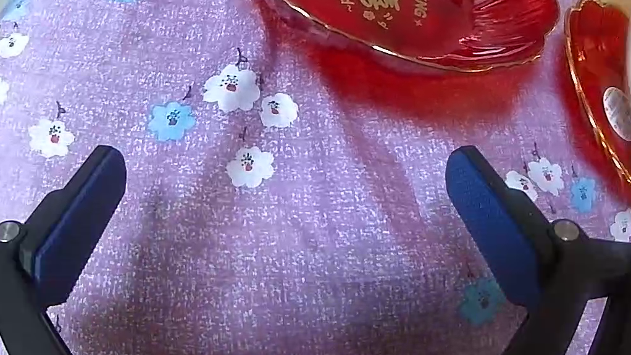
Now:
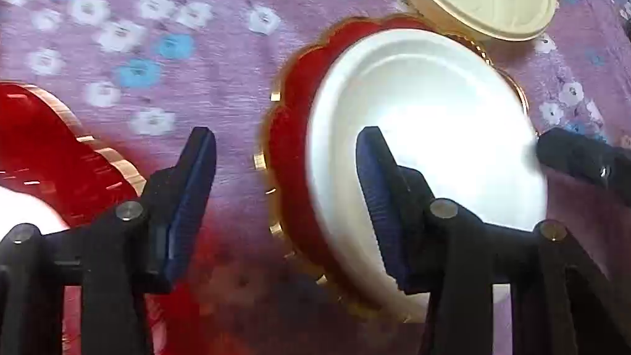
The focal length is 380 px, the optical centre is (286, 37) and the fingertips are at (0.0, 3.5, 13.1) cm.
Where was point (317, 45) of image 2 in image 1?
[576, 9]
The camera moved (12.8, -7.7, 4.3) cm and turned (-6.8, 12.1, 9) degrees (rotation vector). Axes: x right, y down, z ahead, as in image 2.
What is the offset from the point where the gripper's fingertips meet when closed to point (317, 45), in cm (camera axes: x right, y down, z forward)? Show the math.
Match in image 1: (576, 9)
Lens distortion: too large to triangulate
Depth ≈ 19.1 cm
Right of the camera = (x − centre x) × depth / focal length = (317 − 286) × 19.1 / 380 = 1.6 cm
Down from the camera = (y − centre y) × depth / focal length = (45 − 37) × 19.1 / 380 = 0.4 cm
Offset = (right, down, depth) − fingertips = (1.6, 0.4, 19.1) − (0.0, 3.5, 13.1) = (1.6, -3.1, 6.0) cm
Between the fingers? no
